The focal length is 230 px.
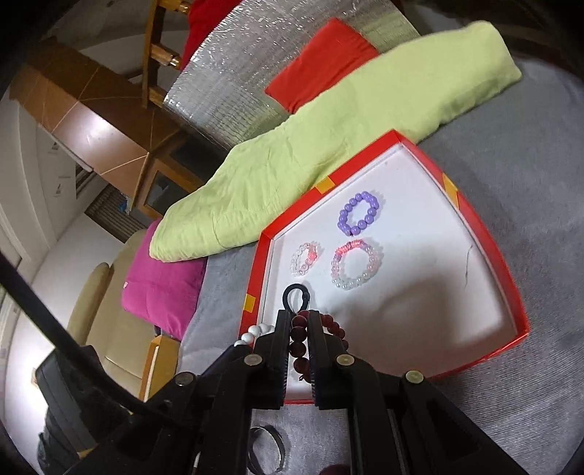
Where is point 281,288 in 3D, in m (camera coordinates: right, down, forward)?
(-0.018, 0.040, 0.290)

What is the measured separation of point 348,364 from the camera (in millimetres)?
77

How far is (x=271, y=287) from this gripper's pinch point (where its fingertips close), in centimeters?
18.7

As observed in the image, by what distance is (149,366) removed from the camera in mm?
548

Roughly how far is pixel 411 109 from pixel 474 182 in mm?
137

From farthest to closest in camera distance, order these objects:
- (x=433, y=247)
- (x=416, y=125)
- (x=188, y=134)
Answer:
(x=188, y=134)
(x=416, y=125)
(x=433, y=247)

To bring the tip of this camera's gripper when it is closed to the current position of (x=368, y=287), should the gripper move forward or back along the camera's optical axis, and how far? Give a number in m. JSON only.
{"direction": "forward", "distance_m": 0.059}

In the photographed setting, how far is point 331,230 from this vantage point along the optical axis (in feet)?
0.885

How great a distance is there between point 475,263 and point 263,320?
9.90 inches

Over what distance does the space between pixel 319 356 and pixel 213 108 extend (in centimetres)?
102.8

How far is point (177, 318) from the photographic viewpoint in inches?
20.09

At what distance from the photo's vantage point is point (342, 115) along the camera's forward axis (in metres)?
0.292

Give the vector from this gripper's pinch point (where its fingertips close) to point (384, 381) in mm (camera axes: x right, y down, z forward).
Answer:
(33, 11, -58)

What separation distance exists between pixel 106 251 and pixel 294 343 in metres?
4.672

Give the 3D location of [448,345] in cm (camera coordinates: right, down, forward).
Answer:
(9.9, 5.7, 11.4)

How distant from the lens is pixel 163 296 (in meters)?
0.532

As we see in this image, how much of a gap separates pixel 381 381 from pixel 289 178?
0.325 meters

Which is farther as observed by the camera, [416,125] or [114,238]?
[114,238]

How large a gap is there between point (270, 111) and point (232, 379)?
0.963 m

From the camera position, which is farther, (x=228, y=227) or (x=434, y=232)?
(x=228, y=227)

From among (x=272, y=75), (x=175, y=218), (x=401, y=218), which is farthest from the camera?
(x=272, y=75)

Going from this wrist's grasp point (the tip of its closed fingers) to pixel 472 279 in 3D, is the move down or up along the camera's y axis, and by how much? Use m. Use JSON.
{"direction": "up", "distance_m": 0.021}

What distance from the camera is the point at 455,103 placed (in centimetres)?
17.8

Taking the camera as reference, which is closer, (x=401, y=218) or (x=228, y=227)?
(x=401, y=218)

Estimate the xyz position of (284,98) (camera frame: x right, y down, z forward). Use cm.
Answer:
(-4.3, -58.9, 68.2)

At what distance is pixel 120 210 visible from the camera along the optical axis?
357.6 centimetres

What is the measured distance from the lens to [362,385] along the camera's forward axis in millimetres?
65
